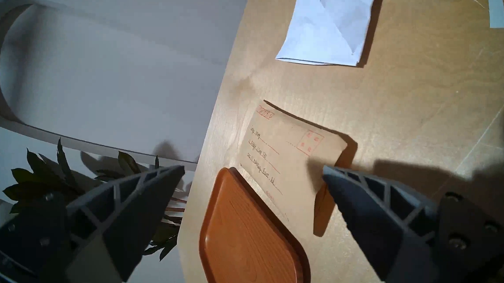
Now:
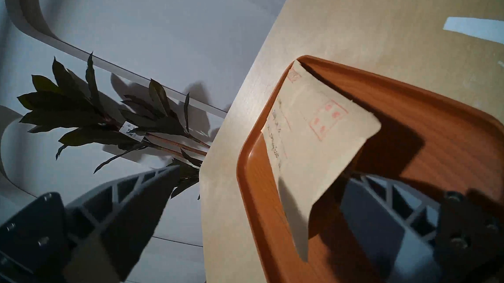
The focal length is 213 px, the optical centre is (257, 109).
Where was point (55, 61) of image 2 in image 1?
[29, 152]
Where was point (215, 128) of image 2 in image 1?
[188, 182]
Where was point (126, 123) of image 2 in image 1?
hidden
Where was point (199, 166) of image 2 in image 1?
[179, 222]
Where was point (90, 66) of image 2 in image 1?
[60, 150]
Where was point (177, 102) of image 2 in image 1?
[148, 166]
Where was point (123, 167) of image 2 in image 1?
hidden
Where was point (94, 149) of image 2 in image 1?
hidden
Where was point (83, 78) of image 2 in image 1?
[55, 160]
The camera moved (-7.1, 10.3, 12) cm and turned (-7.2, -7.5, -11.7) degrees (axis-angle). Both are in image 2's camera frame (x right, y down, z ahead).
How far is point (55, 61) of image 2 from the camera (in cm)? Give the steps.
Match in image 1: (29, 152)
Lens distortion: too large to triangulate
Depth by eye ~ 81.2 cm
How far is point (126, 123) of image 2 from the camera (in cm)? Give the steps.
Match in image 1: hidden, so can't triangulate
Depth by eye ~ 106.8 cm
